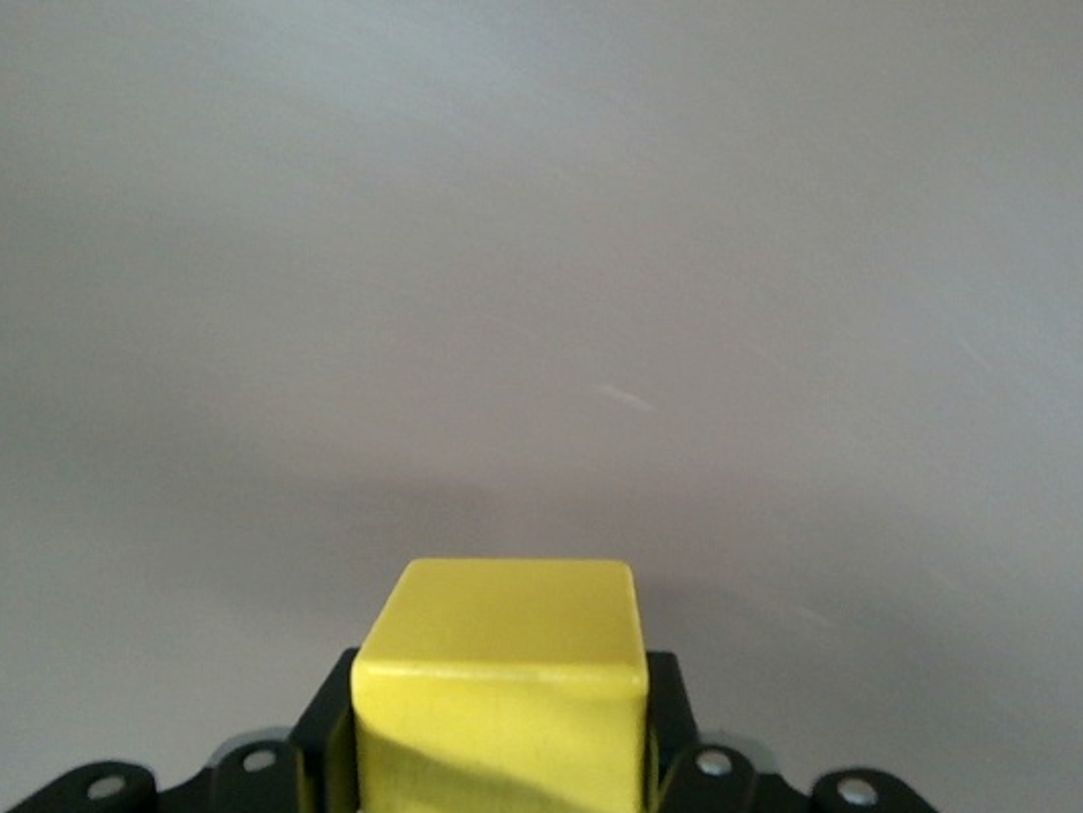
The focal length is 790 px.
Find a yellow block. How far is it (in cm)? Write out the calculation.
Location: (500, 669)
Edges: (358, 726), (643, 726)
Size in the image = 643 − 358 = 285 px
Physical size ≈ 4.8 cm
Depth = focal length × physical size ÷ size in the image = 790 × 4.8 ÷ 285 = 13.3 cm
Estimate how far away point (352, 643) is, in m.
0.257
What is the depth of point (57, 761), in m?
0.271
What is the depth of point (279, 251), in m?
0.240
